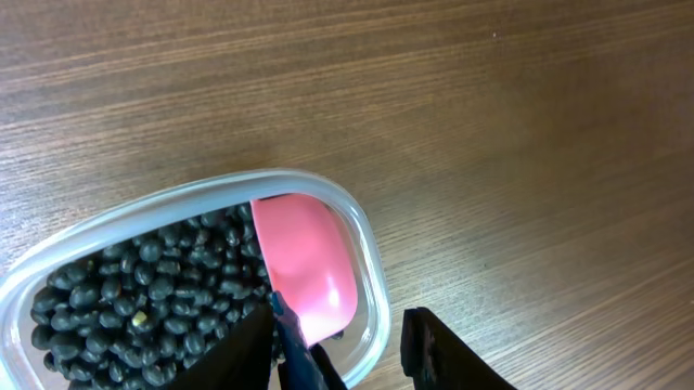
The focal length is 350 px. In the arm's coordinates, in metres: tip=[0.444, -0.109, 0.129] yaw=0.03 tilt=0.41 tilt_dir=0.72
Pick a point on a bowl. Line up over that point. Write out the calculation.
Bowl: at (181, 202)
Going straight down, the gripper lands at: (296, 248)
Offset right in the picture ~ -0.045 m
Offset up in the picture ~ 0.023 m
Picture right, in the arm's axes = (cos(yaw), sin(yaw)) = (cos(0.03), sin(0.03)) = (1.000, 0.030)
Picture up, in the arm's axes = (-sin(yaw), cos(yaw)) = (-0.030, 1.000)
Move = offset right * picture right + offset up * picture up = -0.045 * (1.000, 0.030) + 0.023 * (-0.030, 1.000) = (-0.046, 0.022) m
New position = tip + move = (0.444, -0.109) + (-0.046, 0.022) = (0.398, -0.087) m
Length of the move = sqrt((-0.046)**2 + 0.022**2) = 0.051 m
Lined up before the move (within 0.02 m)? 0.051 >= 0.02, so no
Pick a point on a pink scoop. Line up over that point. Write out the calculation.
Pink scoop: at (305, 249)
Going straight down, the gripper lands at: (296, 248)
Offset right in the picture ~ 0.004 m
Offset up in the picture ~ -0.001 m
Picture right, in the arm's axes = (cos(yaw), sin(yaw)) = (cos(0.03), sin(0.03)) = (1.000, 0.030)
Picture up, in the arm's axes = (-sin(yaw), cos(yaw)) = (-0.030, 1.000)
Move = offset right * picture right + offset up * picture up = 0.004 * (1.000, 0.030) + (-0.001) * (-0.030, 1.000) = (0.004, -0.001) m
New position = tip + move = (0.444, -0.109) + (0.004, -0.001) = (0.448, -0.110) m
Length of the move = sqrt(0.004**2 + (-0.001)**2) = 0.004 m
Lined up before the move (within 0.02 m)? 0.004 < 0.02, so yes
